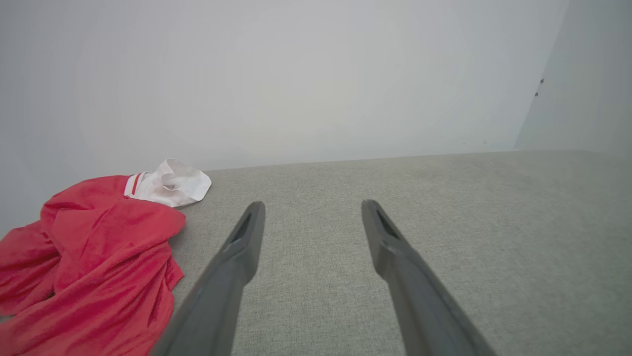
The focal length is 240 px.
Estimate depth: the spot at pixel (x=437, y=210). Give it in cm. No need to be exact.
32 centimeters
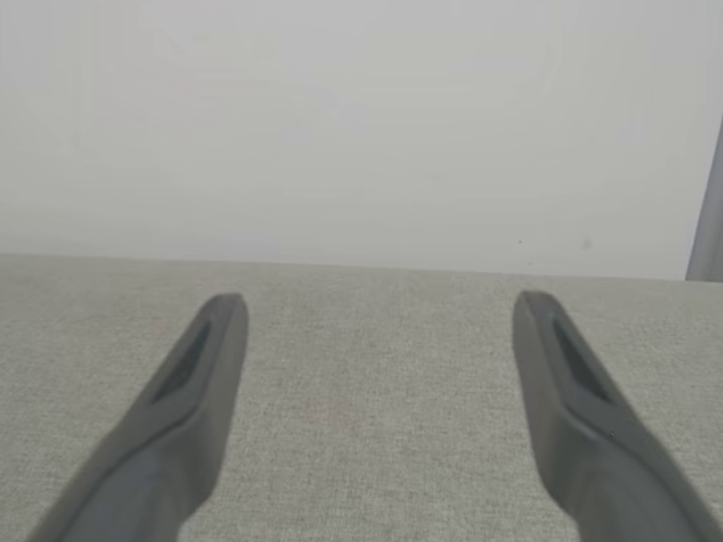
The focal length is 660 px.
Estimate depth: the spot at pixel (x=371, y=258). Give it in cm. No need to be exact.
69 centimeters
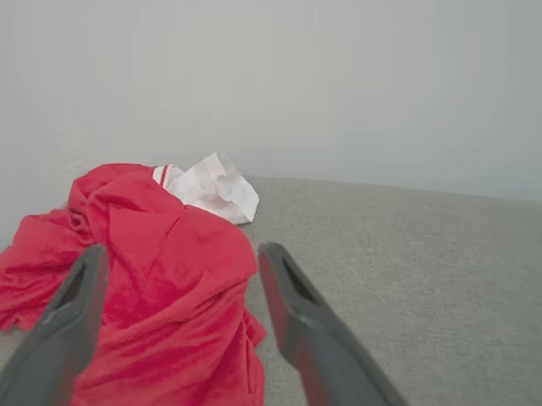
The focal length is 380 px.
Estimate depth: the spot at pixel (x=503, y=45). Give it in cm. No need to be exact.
58 centimeters
